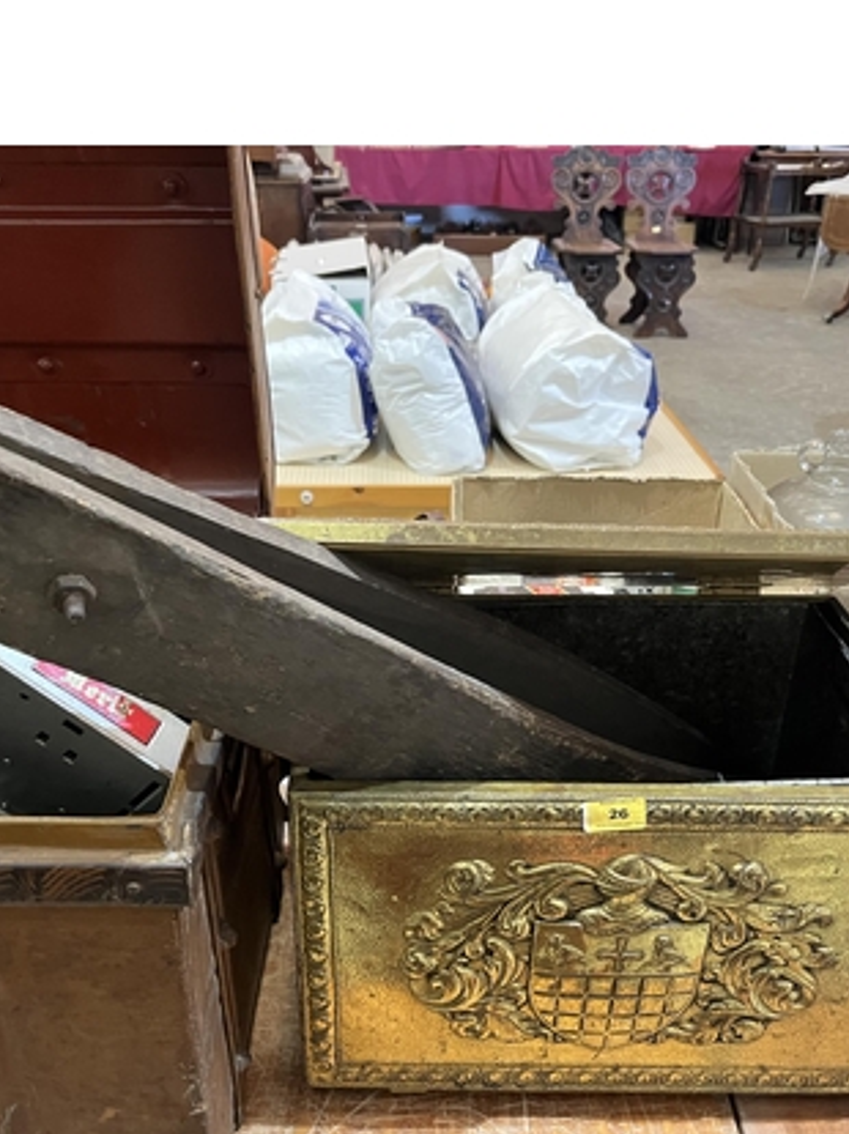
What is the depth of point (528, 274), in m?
3.122
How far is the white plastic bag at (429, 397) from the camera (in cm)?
232.2
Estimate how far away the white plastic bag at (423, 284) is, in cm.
277.3
